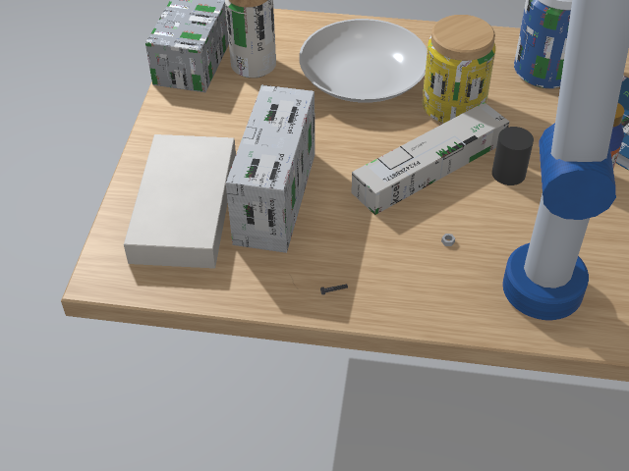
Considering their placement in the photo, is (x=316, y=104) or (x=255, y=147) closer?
(x=255, y=147)

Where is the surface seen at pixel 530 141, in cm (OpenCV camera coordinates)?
(24.4, -10.6, 105.5)

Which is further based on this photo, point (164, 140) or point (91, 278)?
point (164, 140)

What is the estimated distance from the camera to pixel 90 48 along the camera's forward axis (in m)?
2.28

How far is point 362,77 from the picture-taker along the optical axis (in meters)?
1.22

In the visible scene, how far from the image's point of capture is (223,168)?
106.4 centimetres

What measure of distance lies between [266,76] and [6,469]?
31.44 inches

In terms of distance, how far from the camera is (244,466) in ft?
5.01

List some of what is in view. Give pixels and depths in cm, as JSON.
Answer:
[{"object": "box", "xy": [181, 202], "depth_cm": 102.9}]

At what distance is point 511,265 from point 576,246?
3.22 inches

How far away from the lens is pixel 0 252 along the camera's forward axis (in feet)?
6.04

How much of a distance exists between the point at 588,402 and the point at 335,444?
44.1 cm

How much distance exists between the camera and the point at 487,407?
5.240 ft

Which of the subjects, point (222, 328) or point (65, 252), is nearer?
point (222, 328)

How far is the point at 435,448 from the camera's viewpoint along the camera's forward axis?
154.6cm

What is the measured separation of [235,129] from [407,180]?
23.9 cm

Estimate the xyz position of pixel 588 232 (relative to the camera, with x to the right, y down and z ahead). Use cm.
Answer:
(30.4, -0.4, 103.9)

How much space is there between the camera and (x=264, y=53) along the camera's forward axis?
1.19 meters
